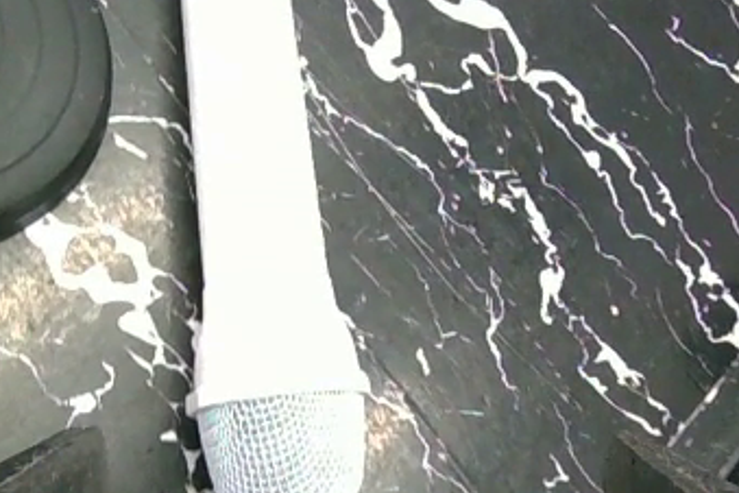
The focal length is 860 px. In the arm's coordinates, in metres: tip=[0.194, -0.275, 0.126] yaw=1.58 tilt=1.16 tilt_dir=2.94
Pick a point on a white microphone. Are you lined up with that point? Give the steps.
White microphone: pixel (277, 398)
Going straight down, the gripper lands at: (227, 483)
Offset right in the picture ≈ 0.009 m
Offset up in the picture ≈ 0.021 m
Picture right, in the arm's axes = (cos(yaw), sin(yaw)) = (cos(1.58), sin(1.58)) = (-0.009, 1.000)
Picture up, in the arm's axes = (-sin(yaw), cos(yaw)) = (-1.000, -0.009)
Move = offset right * picture right + offset up * picture up = 0.009 * (-0.009, 1.000) + 0.021 * (-1.000, -0.009) = (-0.021, 0.009) m
Goal = tip + move = (0.194, -0.275) + (-0.021, 0.009) = (0.173, -0.266) m
Distance to move = sqrt((-0.021)^2 + 0.009^2) = 0.023 m
Lined up (within 0.02 m)? 0.023 >= 0.02, so no
